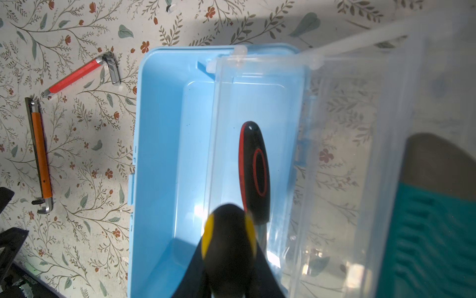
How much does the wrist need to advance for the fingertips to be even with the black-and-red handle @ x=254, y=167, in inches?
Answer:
About 1.3in along the axis.
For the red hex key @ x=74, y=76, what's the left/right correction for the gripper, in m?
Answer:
Should be 0.258m to the left.
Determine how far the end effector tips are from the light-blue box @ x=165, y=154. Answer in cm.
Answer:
The light-blue box @ x=165, y=154 is 14.3cm away.
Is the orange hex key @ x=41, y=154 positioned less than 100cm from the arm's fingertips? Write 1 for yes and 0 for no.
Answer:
1
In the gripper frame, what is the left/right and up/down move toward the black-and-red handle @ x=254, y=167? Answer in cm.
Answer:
Shift 1.9cm to the right and 2.3cm up.
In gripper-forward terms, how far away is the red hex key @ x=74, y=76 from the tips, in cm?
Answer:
Estimated 24.2cm.
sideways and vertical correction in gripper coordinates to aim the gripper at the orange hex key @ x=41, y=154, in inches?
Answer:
Move 14.3in to the left and 2.9in down.
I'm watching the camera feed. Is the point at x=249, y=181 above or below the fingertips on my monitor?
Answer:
In the image, the point at x=249, y=181 is above the fingertips.
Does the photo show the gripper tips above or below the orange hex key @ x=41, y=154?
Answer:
In the photo, the gripper tips are below the orange hex key @ x=41, y=154.
